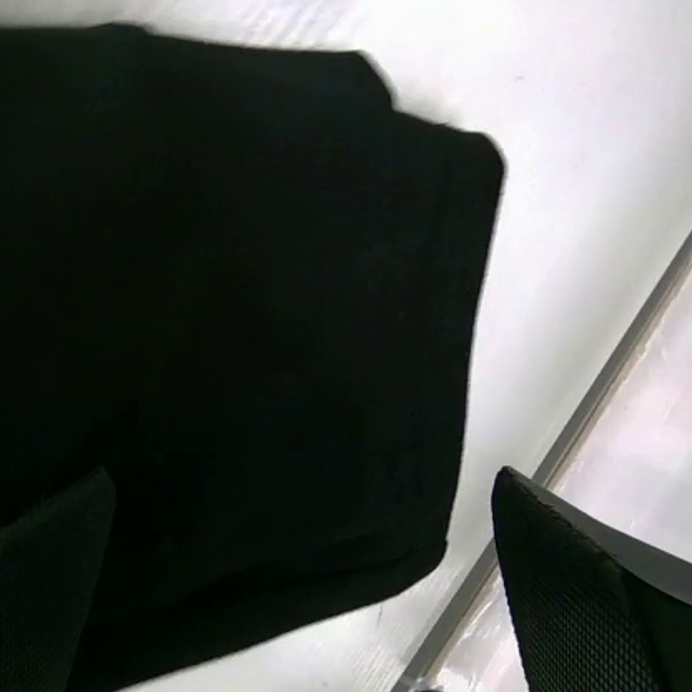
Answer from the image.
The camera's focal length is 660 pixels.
Input: How distant is the clothing located at (x=170, y=266) from the gripper fingertips? Answer in cm.
Output: It's 5.7 centimeters.
